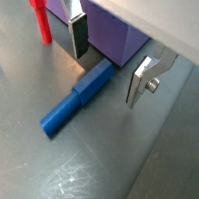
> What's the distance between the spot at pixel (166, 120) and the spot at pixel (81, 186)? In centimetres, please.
Close to 11.2 cm.
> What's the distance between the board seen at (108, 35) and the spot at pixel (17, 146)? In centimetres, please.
Close to 14.6 cm.
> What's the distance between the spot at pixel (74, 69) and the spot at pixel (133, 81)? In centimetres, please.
Close to 9.5 cm.
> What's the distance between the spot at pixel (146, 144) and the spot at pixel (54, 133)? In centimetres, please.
Close to 10.1 cm.
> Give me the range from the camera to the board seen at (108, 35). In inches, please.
It's roughly 6.4 in from the lens.
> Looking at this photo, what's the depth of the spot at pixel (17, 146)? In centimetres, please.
It's about 12.5 cm away.
